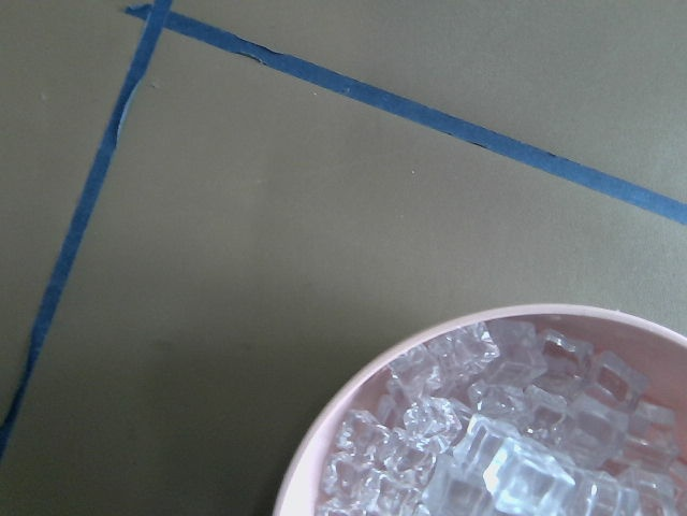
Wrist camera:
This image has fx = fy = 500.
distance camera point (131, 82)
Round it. 0.28 metres
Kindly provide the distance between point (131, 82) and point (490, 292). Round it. 0.23 metres
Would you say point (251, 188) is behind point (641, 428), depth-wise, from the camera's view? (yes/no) yes
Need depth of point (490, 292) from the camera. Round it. 0.27 metres
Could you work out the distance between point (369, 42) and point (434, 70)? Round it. 0.04 metres
